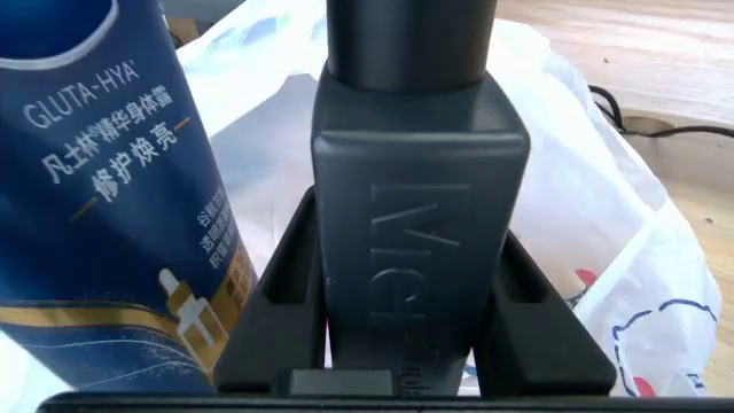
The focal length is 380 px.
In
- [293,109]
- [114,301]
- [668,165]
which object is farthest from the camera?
[668,165]

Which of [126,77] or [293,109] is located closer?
[126,77]

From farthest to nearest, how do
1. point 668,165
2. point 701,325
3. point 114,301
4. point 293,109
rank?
point 668,165 → point 293,109 → point 701,325 → point 114,301

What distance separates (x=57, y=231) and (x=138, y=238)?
1.8 cm

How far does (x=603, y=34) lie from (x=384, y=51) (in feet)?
1.26

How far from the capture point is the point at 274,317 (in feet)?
0.24

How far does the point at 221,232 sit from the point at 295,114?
0.11 metres

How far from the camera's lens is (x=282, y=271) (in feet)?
0.29

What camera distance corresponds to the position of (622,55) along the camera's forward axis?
34.7 centimetres

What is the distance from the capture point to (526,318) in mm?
74

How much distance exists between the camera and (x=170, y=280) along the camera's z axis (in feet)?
0.33

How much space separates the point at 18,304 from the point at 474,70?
9.9 centimetres

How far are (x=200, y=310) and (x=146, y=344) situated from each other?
17mm

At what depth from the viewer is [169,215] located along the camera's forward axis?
0.325 ft

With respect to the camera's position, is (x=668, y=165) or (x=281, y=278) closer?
(x=281, y=278)

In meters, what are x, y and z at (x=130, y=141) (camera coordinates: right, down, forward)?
(-0.055, -0.016, 0.088)

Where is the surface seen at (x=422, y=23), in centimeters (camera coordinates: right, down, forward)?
(0.9, -2.8, 5.6)

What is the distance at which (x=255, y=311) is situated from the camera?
0.08 meters

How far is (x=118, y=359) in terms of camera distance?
9.4cm

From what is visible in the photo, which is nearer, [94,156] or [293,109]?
[94,156]

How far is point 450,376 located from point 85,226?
9.0 centimetres

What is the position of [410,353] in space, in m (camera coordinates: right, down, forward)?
(0.010, 0.034, 0.087)

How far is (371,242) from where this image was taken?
66 mm
